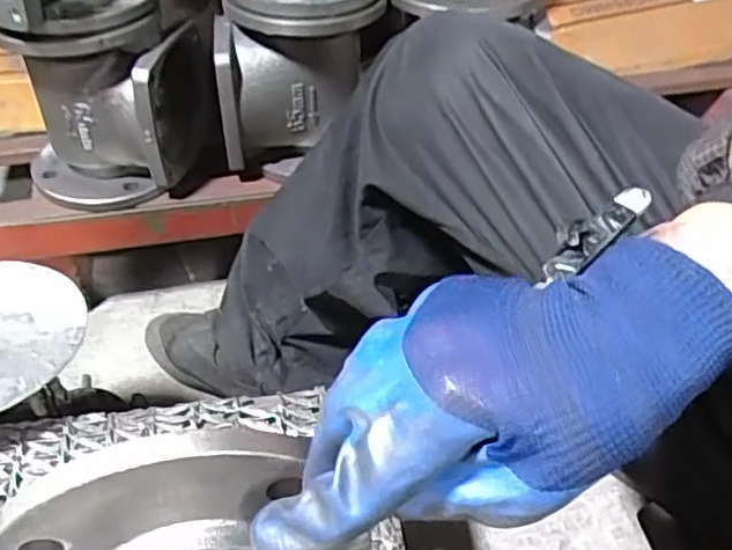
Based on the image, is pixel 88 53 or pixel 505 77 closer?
pixel 505 77

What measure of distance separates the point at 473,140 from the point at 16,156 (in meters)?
0.709

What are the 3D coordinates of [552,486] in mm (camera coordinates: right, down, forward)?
(60, 69, 228)

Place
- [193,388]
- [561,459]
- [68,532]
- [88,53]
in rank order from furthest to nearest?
[193,388] > [88,53] > [68,532] > [561,459]

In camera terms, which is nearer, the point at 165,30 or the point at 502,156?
the point at 502,156

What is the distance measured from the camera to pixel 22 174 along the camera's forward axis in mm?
1043

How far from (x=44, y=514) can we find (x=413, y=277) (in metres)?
0.286

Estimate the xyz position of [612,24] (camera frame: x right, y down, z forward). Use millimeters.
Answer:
(401, -406, 1194)

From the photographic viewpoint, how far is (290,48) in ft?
2.557

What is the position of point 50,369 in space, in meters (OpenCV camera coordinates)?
(-0.218, 0.066, 0.488)

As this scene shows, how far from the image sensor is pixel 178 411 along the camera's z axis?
50.3cm

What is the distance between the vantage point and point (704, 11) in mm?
1206

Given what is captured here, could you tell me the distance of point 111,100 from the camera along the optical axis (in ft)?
2.466

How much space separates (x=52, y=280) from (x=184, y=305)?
330mm

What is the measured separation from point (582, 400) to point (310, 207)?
337mm

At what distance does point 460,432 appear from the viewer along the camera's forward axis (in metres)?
0.223

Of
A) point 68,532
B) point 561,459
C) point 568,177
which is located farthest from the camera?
point 568,177

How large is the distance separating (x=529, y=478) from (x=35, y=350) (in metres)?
0.397

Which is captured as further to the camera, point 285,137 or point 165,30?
point 285,137

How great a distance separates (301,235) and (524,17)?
47.7 centimetres

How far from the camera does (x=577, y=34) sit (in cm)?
118.1

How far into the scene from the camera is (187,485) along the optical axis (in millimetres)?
282

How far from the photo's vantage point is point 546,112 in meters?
0.391
